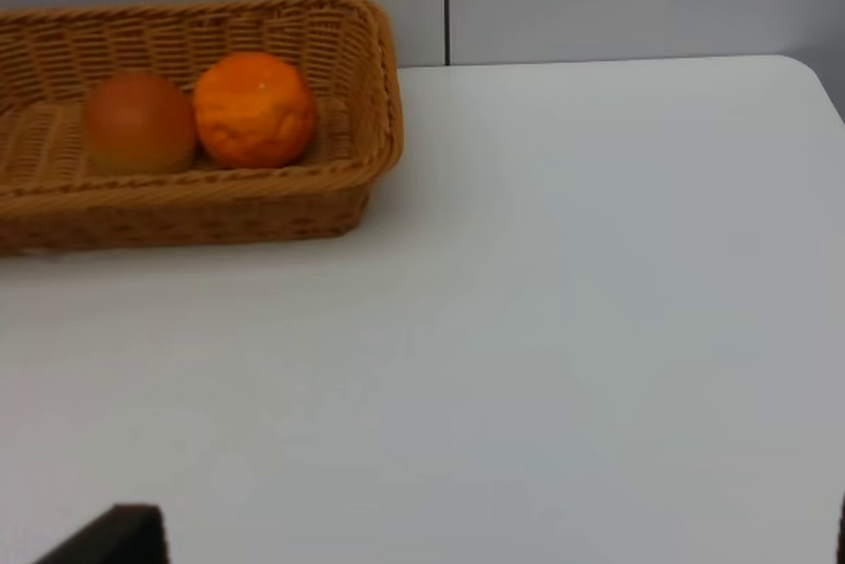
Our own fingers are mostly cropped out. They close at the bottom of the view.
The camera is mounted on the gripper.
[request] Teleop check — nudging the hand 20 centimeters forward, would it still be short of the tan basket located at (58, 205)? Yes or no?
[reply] yes
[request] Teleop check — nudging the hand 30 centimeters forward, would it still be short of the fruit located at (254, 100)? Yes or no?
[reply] yes
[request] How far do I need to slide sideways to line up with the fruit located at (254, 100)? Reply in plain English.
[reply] I need to move sideways to line up with the fruit located at (254, 100), and the move is 5.1 inches left.
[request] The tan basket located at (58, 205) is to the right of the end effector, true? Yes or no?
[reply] no
